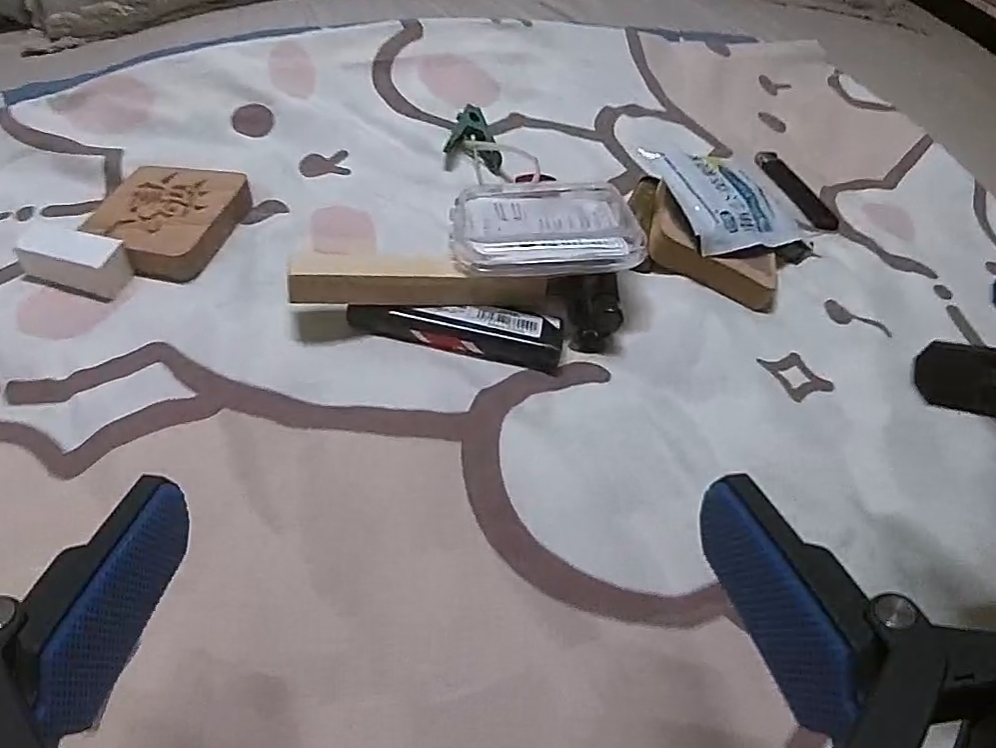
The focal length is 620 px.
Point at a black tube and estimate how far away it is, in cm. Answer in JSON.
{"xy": [457, 332], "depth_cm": 22.2}
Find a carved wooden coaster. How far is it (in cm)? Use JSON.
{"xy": [169, 220], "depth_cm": 26.1}
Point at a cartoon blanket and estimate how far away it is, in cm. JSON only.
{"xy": [447, 470], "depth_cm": 18.7}
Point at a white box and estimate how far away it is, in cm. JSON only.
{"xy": [72, 260], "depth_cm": 23.6}
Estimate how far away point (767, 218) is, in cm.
27.2
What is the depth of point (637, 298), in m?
0.25
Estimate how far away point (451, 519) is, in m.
0.17
